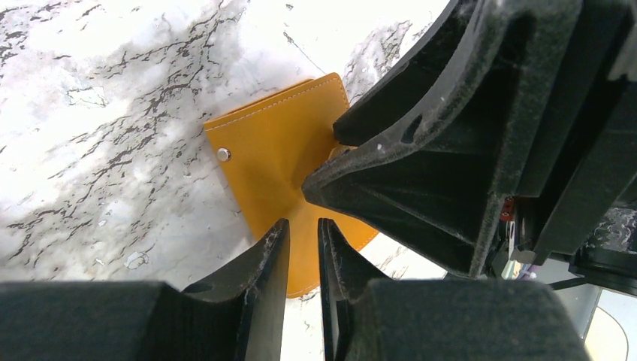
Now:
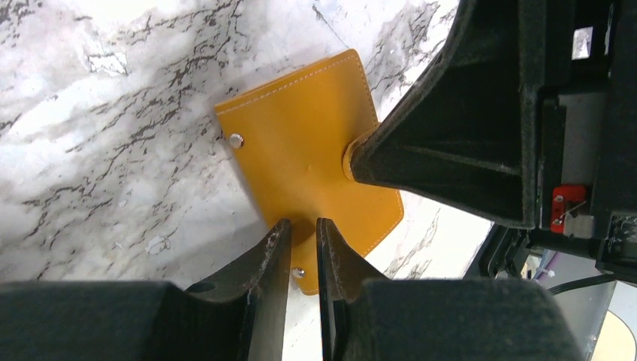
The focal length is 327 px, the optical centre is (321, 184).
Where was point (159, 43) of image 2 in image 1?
[135, 75]
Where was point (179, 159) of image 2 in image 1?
[155, 180]
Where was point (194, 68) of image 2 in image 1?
[169, 96]
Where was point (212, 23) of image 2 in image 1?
[185, 54]
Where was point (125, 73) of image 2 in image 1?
[102, 104]
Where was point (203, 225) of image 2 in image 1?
[180, 240]
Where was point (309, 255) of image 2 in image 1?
hidden
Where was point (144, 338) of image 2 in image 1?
on the gripper
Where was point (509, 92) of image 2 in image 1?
moved
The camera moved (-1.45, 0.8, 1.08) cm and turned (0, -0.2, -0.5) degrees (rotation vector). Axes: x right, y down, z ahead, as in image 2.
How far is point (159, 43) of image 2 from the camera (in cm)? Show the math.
Same point in image 1: (135, 75)
Lens distortion: small
Corrected for the turn = (135, 75) rotated by (0, 0.2, 0.5) degrees = (137, 74)
Shift in y = 74 − 43 = 31 px
Pixels from centre = 74 − 184 = -110 px
Depth = (focal length × move down − pixels from centre × move ahead) / shift = (327 × 0.8 − (-110) × 1.08) / 31 = (261.6 − (-118.8)) / 31 = 380.4 / 31 = 12.3 cm
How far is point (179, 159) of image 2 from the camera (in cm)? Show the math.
Same point in image 1: (155, 180)
Lens distortion: small
Corrected for the turn = (155, 180) rotated by (0, 0.2, 0.5) degrees = (156, 179)
Shift in x = 156 − 179 = -23 px
Pixels from centre = 156 − 321 = -165 px
Depth = (focal length × move right − pixels from centre × move ahead) / shift = (327 × (-1.45) − (-165) × 1.08) / (-23) = (-474.15 − (-178.2)) / (-23) = -295.95 / (-23) = 12.9 cm
